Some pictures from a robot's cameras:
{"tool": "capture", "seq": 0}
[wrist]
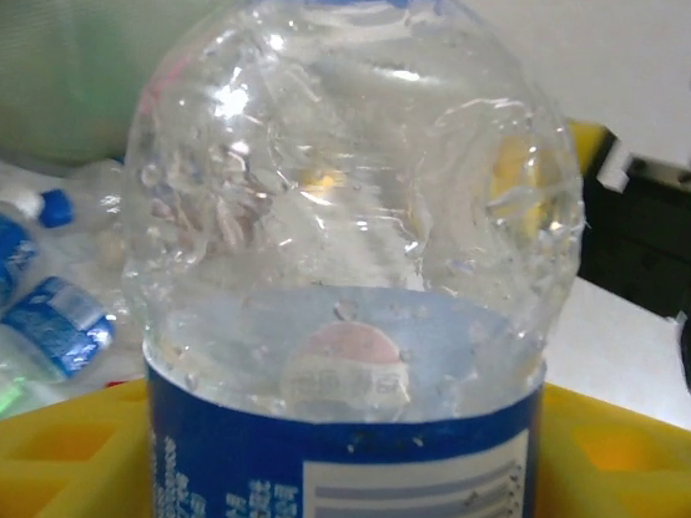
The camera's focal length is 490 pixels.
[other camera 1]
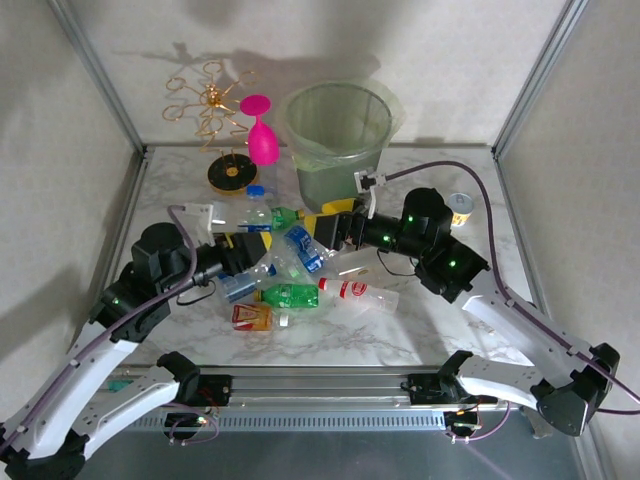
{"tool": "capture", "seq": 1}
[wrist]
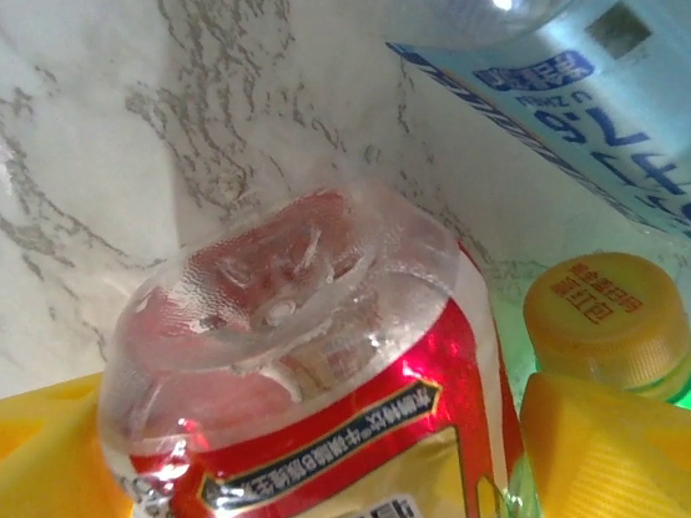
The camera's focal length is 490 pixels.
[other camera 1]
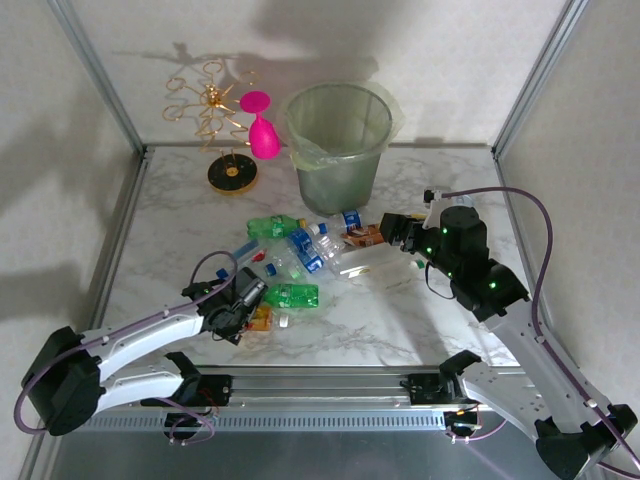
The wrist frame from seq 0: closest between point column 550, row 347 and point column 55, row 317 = point column 55, row 317
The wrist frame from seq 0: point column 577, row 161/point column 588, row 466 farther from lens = point column 577, row 161
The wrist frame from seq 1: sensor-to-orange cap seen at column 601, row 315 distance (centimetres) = 10
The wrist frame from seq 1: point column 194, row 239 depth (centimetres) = 10
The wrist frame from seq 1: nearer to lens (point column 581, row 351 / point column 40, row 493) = point column 40, row 493
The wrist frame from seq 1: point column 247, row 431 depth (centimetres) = 6
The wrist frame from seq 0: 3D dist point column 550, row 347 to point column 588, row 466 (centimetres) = 79
